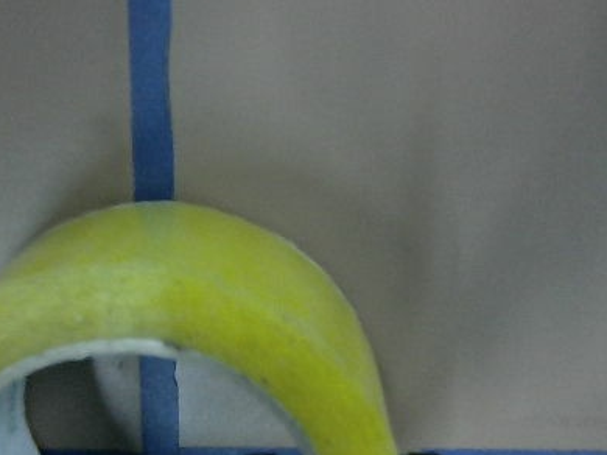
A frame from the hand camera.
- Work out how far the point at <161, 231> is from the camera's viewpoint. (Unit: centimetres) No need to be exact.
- around 15 cm
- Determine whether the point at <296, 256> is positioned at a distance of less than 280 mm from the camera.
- yep
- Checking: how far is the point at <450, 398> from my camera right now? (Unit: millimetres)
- around 193 mm
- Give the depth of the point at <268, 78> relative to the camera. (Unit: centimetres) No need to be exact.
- around 17 cm
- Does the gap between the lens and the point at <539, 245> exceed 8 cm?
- yep
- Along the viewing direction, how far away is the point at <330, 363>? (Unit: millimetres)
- around 133 mm
